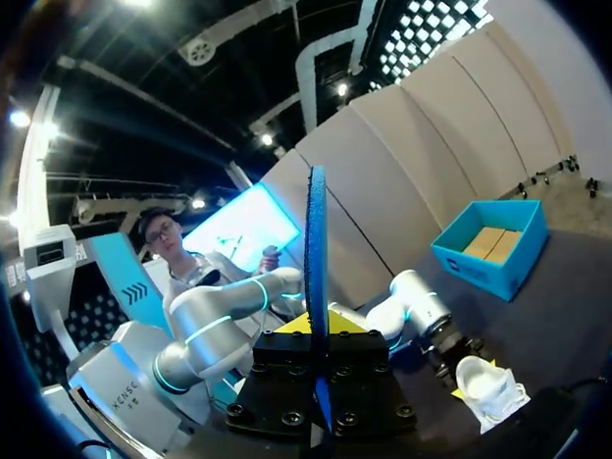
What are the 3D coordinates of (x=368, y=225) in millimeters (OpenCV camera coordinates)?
(587, -44, 1893)

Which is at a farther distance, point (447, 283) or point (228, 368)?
point (447, 283)

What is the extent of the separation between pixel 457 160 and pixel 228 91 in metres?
4.405

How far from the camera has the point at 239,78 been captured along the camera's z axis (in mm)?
3376

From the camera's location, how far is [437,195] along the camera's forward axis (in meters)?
1.700

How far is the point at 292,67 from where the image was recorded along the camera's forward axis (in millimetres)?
3789

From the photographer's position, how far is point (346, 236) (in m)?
1.980

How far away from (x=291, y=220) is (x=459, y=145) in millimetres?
2020

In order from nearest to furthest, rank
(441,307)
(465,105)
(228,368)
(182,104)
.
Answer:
(228,368) < (441,307) < (465,105) < (182,104)

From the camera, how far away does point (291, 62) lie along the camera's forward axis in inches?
142.65

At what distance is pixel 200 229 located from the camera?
1705mm

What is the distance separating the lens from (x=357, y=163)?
5.832 feet

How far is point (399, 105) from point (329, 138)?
0.867 meters

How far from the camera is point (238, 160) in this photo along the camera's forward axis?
17.712 ft

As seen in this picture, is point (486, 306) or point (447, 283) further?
point (447, 283)

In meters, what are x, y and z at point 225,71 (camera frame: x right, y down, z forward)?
(-1.668, -3.117, 2.960)

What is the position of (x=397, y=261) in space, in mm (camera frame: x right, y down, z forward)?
(909, 316, 1898)

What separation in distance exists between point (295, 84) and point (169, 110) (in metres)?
3.163

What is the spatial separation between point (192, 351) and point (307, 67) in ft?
18.092

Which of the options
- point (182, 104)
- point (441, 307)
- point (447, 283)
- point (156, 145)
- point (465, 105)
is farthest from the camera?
point (156, 145)

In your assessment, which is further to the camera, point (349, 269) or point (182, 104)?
point (182, 104)

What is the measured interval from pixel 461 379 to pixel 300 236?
6.005 feet

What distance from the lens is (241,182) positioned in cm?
543.4
